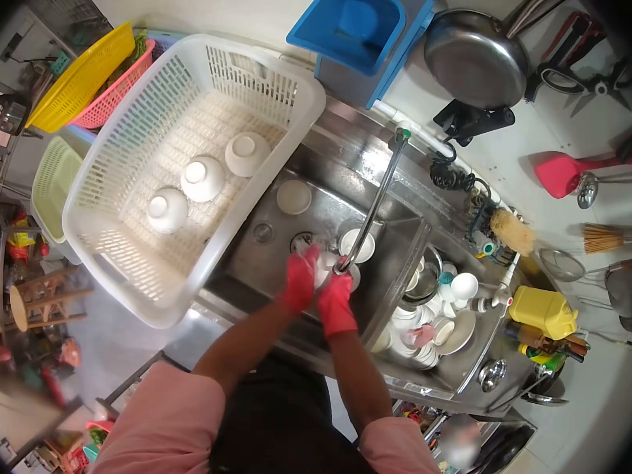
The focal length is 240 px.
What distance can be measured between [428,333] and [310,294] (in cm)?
57.2

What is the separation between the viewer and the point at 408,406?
3.782 ft

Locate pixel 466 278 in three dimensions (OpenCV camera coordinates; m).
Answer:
(0.553, 0.146, 0.756)

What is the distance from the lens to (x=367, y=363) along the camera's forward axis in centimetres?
40.6

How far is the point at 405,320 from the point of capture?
0.810 metres

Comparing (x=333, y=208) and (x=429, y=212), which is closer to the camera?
(x=429, y=212)

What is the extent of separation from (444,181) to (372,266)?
0.421 m

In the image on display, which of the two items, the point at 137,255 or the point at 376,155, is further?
the point at 376,155

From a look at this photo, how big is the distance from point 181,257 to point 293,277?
11.25 inches

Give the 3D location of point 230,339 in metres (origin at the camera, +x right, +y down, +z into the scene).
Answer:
(-0.139, 0.168, 0.353)

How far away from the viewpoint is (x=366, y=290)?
0.732 metres

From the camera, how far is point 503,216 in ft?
1.481

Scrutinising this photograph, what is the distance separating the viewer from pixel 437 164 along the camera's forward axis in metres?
0.461

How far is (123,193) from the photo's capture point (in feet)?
1.674

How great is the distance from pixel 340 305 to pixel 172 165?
53.0 centimetres

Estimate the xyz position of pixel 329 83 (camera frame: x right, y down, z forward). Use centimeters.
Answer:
(2.9, -29.0, 39.3)

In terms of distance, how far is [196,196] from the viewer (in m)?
0.513

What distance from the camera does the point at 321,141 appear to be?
68.0 centimetres

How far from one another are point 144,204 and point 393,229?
2.630 ft

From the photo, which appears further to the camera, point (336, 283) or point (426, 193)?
point (426, 193)

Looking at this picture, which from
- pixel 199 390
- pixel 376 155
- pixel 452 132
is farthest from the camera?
pixel 376 155

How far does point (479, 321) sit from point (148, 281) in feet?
3.549

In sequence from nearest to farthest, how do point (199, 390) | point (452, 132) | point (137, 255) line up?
1. point (199, 390)
2. point (452, 132)
3. point (137, 255)
